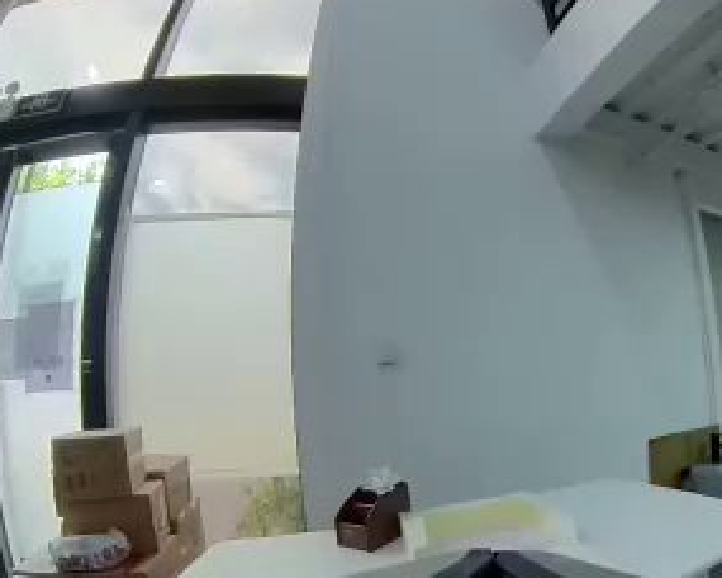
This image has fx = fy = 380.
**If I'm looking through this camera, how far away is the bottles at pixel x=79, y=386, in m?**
bottles not visible

**What's the difference between how far point x=703, y=171 is and how far point x=644, y=41 is from the camera, in m?**
0.68 meters

